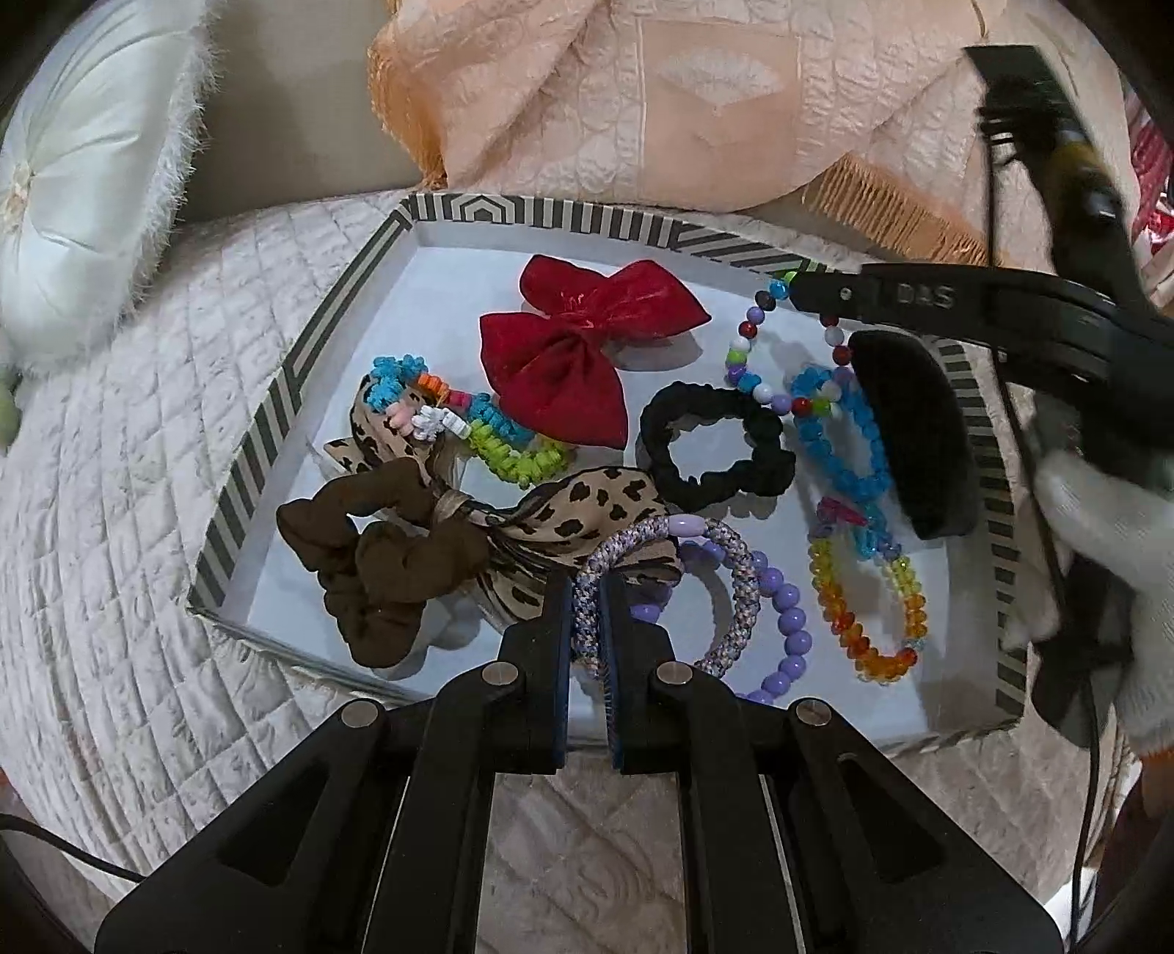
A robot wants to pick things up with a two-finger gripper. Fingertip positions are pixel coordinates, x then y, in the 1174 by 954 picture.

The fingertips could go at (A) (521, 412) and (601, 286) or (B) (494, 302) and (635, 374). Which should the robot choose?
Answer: B

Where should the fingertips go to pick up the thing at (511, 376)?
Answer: [[486, 310], [654, 379]]

